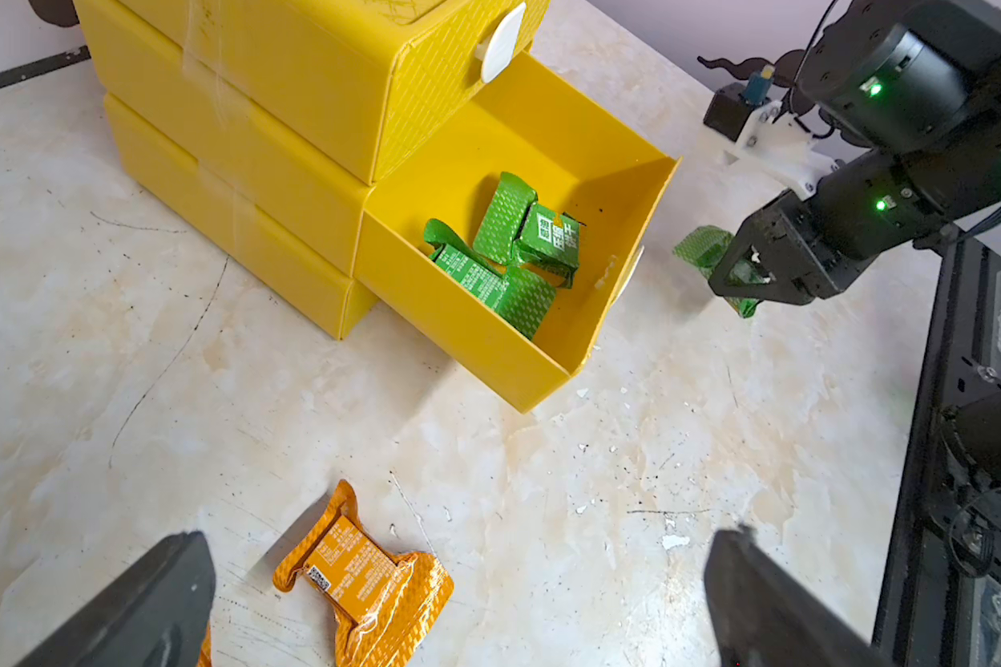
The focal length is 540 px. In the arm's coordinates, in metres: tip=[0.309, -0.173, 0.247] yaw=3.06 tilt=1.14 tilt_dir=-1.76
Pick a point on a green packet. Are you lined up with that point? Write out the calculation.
Green packet: pixel (704, 249)
Spot straight below the gripper: (346, 653)
Offset right in the picture ≈ 0.270 m
Offset up in the picture ≈ 0.267 m
Picture right, in the arm's axes = (cos(yaw), sin(yaw)) = (cos(3.06), sin(3.06)) = (-0.997, 0.082)
Picture up, in the arm's axes = (-sin(yaw), cos(yaw)) = (-0.082, -0.997)
Move = offset right · picture right + offset up · picture up = 0.270 · (-0.997, 0.082) + 0.267 · (-0.082, -0.997) = (-0.291, -0.244) m
New position = tip + move = (0.309, -0.173) + (-0.291, -0.244) = (0.018, -0.417) m
Distance to move = √((-0.291)² + (-0.244)²) = 0.380 m
Lined up (within 0.02 m)? 0.380 ≥ 0.02, so no
